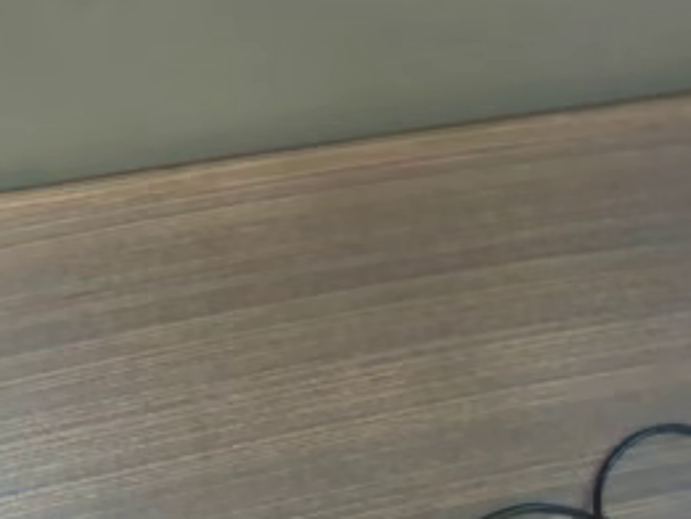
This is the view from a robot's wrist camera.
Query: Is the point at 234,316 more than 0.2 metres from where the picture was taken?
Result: yes
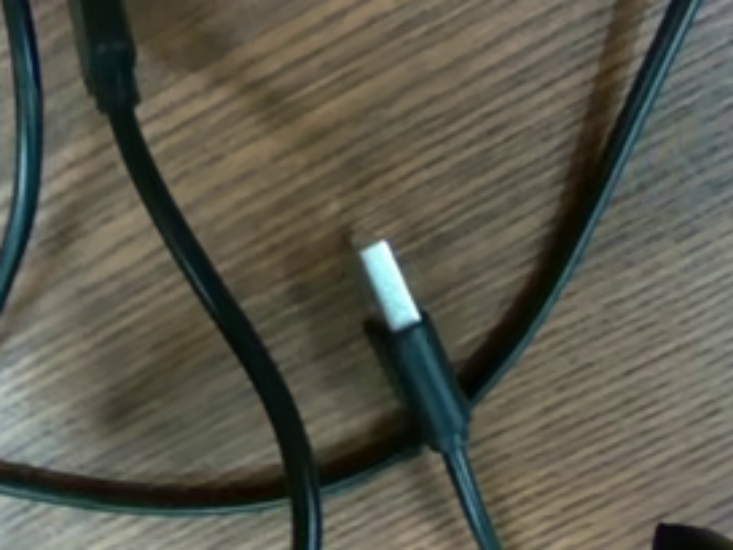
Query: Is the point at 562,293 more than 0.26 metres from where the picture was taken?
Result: no
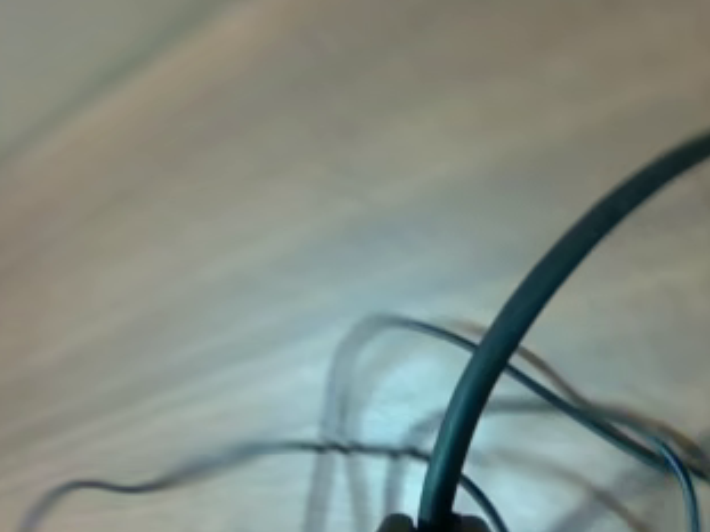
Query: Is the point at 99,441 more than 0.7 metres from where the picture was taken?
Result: no
